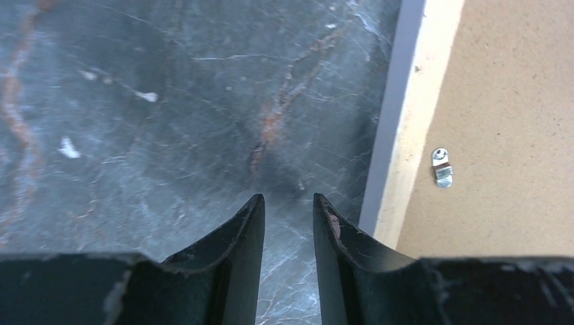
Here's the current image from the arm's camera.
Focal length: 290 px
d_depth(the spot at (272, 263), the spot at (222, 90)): 5.0 centimetres
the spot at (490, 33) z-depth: 13.1 centimetres
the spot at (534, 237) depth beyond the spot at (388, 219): 4.5 centimetres
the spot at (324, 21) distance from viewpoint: 12.3 centimetres
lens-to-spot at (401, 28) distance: 12.3 centimetres
